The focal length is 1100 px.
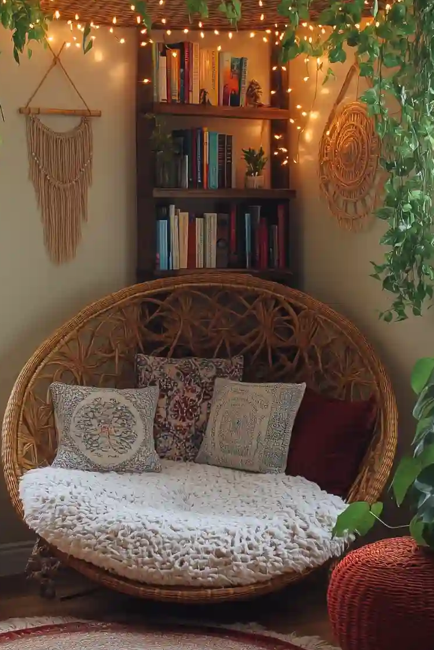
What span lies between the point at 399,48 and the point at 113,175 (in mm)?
1288

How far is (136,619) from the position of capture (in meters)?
3.61

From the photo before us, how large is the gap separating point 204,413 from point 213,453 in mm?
184

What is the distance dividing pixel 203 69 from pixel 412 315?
131cm

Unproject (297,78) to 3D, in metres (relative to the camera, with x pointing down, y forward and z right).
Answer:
(-1.03, 4.65, 0.34)

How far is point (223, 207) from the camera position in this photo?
464 centimetres

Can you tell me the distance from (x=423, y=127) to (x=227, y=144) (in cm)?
102

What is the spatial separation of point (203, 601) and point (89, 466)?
841mm

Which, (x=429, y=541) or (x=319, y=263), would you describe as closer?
(x=429, y=541)

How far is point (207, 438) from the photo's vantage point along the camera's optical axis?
13.8 feet

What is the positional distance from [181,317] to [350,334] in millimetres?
684

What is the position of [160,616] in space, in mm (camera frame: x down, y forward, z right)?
(980, 3647, -189)

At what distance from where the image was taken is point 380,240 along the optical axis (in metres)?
4.03

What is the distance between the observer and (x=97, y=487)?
3.75m

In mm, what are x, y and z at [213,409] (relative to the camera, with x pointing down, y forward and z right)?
(327, 4219, -12)

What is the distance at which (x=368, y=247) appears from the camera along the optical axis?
14.2 ft

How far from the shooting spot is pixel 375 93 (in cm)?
370

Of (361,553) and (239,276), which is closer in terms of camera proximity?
(361,553)

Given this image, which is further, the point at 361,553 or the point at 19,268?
the point at 19,268

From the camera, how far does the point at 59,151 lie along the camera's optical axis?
4.31m

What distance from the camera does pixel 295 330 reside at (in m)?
4.40
